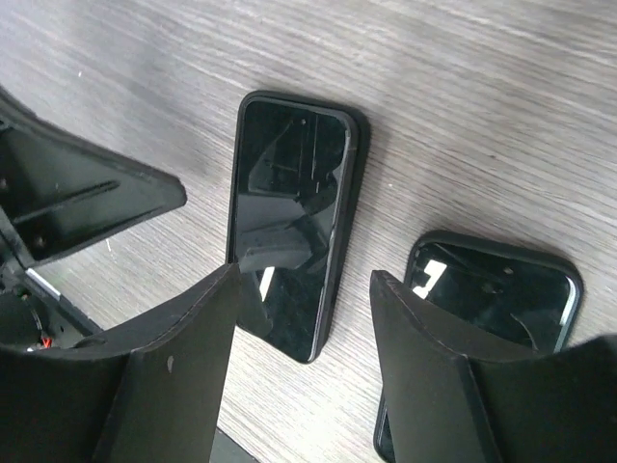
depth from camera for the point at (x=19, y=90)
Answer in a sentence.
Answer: The point at (x=19, y=90) has a depth from the camera of 30.7 cm.
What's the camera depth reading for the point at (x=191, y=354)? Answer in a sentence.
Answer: From where the picture was taken, the point at (x=191, y=354) is about 9.0 cm away.
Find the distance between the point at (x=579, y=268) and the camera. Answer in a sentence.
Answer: Looking through the camera, the point at (x=579, y=268) is about 16.5 cm away.
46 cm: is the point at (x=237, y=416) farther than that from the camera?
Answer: Nope
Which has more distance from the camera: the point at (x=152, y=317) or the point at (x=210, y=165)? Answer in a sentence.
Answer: Between the point at (x=210, y=165) and the point at (x=152, y=317), the object deeper in the scene is the point at (x=210, y=165).
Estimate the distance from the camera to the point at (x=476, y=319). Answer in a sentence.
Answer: Relative to the camera, the point at (x=476, y=319) sits at a depth of 18.0 cm.
